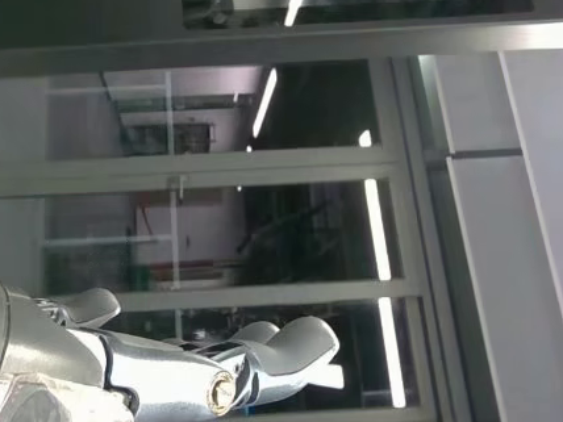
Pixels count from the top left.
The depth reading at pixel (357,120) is three hundred forty-five centimetres.
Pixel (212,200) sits three hundred twenty-seven centimetres from the camera.
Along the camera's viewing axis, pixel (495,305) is two hundred eighty-seven centimetres out.
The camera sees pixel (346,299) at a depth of three hundred six centimetres.
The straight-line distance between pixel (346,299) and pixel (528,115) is one hundred twenty-three centimetres.
